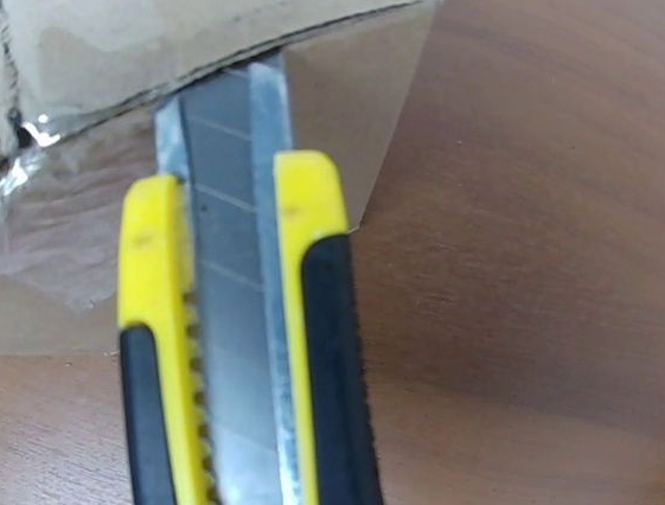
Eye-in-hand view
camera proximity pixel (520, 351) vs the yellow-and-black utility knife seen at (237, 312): The yellow-and-black utility knife seen at (237, 312)
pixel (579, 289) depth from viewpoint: 23.8 centimetres
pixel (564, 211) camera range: 24.7 centimetres
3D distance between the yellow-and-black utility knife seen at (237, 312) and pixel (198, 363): 0.8 centimetres
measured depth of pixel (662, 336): 23.9 centimetres
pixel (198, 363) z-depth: 5.8 centimetres
